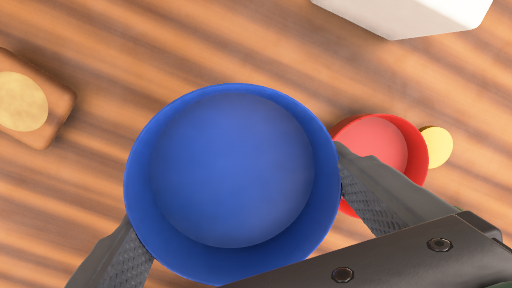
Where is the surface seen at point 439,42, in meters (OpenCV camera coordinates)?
(0.177, -0.098, 0.302)

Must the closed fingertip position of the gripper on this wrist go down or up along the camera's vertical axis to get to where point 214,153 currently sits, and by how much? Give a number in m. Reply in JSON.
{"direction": "up", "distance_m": 0.021}

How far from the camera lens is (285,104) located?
0.15 meters

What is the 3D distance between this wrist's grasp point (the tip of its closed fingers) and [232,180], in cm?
1.2

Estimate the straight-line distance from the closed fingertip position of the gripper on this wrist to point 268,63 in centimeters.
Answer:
15.1

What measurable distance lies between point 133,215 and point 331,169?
0.324ft

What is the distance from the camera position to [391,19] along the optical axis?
0.775 feet

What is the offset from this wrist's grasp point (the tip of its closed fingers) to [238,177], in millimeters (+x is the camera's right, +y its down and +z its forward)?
(-1, -8, -9)

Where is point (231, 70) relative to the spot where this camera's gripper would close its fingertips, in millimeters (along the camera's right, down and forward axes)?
(-14, -95, 109)

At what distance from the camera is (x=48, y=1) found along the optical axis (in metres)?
0.27

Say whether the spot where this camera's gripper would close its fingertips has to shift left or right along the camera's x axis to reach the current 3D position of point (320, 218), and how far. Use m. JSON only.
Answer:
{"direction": "right", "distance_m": 0.043}

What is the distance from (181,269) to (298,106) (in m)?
0.10

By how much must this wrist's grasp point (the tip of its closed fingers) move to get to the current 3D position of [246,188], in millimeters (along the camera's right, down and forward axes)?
(3, -1, -7)

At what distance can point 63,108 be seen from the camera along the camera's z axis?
0.27m

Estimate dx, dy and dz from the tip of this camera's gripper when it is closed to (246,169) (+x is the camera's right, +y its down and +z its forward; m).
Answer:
(0.003, -0.012, -0.010)

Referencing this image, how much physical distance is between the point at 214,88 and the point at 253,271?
10.0cm

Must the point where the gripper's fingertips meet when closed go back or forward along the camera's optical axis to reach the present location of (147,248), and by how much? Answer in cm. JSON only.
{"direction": "back", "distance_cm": 3.2}

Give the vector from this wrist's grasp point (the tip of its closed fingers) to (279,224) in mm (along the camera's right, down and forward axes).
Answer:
(23, 21, 1)

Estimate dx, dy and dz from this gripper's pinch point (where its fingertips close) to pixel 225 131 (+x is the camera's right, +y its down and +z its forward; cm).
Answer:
(-0.8, -3.3, -1.7)

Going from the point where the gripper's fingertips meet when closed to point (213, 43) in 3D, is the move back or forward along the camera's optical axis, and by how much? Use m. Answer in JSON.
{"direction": "forward", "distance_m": 0.102}
